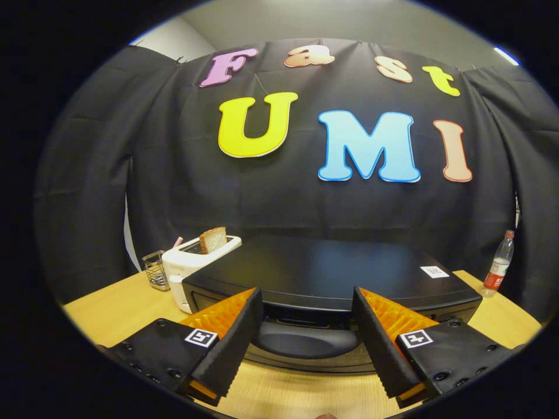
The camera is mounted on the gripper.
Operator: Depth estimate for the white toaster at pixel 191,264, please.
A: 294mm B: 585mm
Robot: A: 294mm
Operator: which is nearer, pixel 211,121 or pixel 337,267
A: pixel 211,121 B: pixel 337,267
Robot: B: pixel 337,267
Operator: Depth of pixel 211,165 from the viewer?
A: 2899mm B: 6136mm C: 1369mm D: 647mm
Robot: D: 647mm
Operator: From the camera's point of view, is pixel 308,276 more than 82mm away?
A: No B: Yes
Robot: B: Yes
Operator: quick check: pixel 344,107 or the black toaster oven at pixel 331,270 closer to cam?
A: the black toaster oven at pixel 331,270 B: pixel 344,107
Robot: A: the black toaster oven at pixel 331,270
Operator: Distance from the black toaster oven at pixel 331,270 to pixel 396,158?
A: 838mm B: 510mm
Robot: B: 510mm
